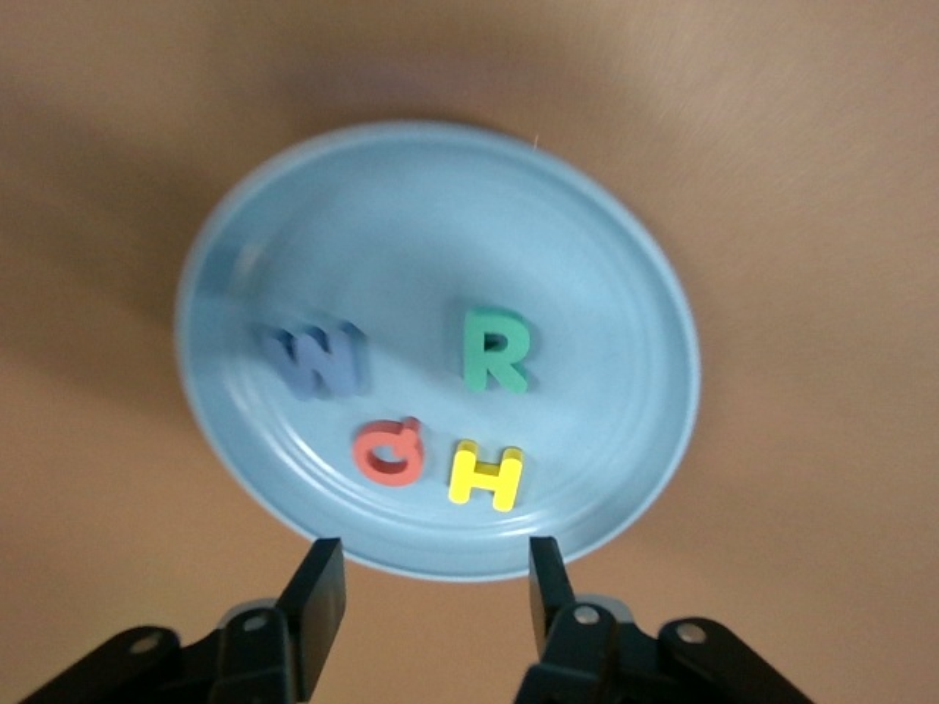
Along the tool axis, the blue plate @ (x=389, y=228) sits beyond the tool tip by 5.7 cm.
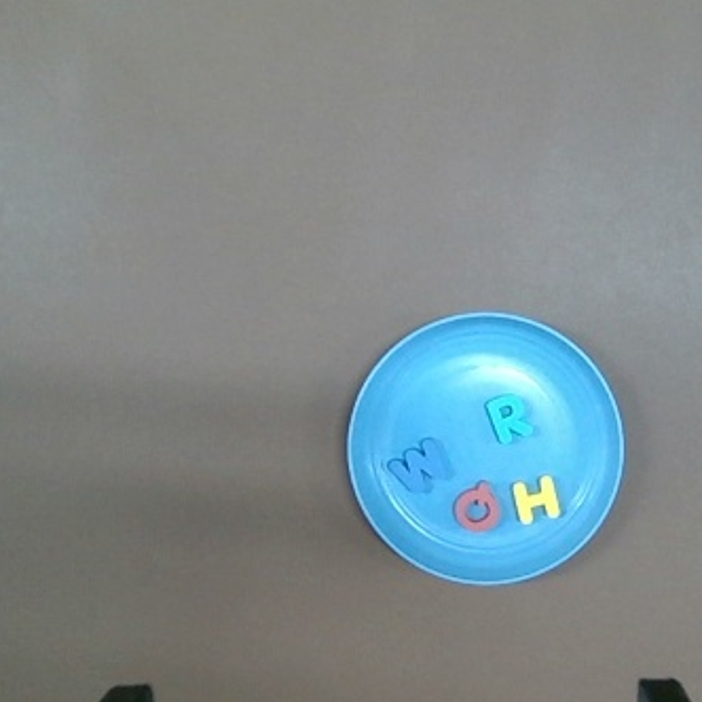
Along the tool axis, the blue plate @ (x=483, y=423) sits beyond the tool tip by 44.2 cm.
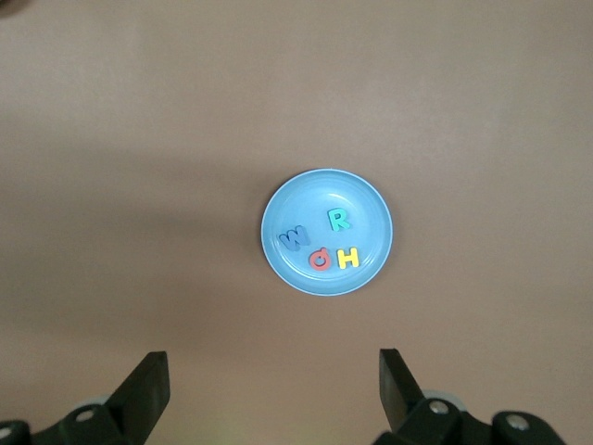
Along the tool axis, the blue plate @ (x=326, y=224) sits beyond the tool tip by 39.8 cm.
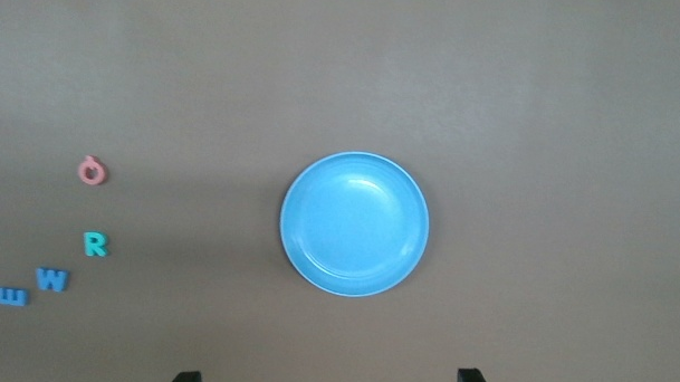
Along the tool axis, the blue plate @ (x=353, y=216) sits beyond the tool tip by 43.7 cm.
